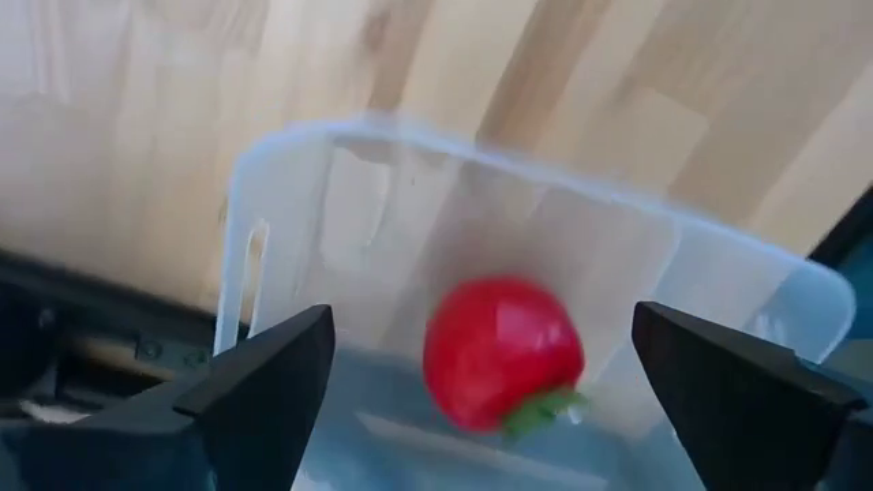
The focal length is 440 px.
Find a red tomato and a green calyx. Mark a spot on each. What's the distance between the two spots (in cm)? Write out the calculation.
Red tomato: at (505, 355), depth: about 16.5 cm
Green calyx: at (538, 411), depth: about 16.6 cm
Difference in the image plane: about 2.5 cm
Depth difference = 16.6 - 16.5 = 0.1 cm
Straight-line distance = sqrt(difference in the image plane^2 + depth difference^2) = sqrt(2.5^2 + 0.1^2) = 2.5 cm
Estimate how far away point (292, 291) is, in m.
0.224
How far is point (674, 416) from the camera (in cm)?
9.1
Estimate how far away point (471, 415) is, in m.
0.172
